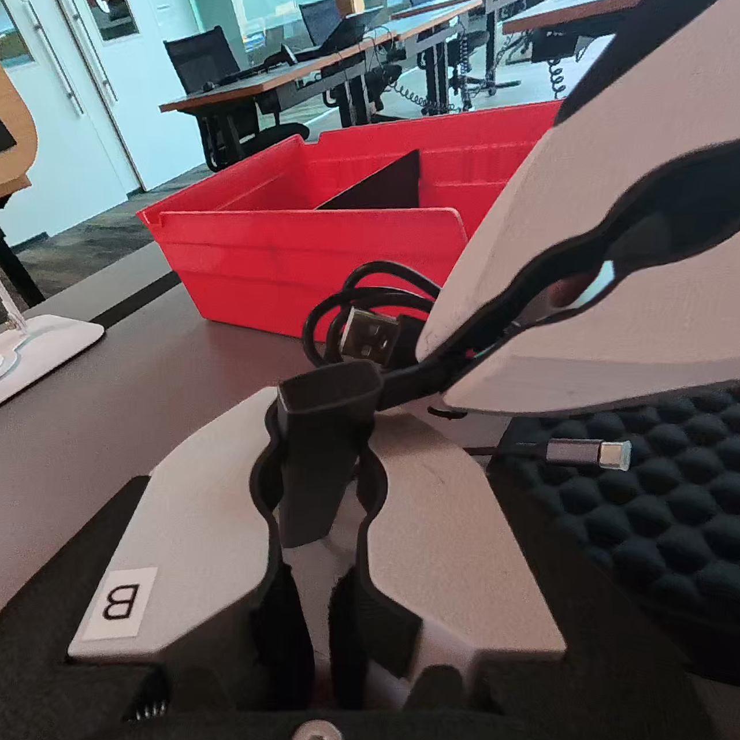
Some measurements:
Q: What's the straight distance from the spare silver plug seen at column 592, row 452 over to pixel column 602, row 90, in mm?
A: 143 mm
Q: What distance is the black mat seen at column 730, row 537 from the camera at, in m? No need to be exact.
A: 0.17 m
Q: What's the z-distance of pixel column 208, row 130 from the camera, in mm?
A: 2771 mm
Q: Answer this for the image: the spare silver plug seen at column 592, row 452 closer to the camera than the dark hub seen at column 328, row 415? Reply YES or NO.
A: NO
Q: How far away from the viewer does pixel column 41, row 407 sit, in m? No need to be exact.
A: 0.36 m
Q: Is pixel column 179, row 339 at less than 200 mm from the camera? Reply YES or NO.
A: NO
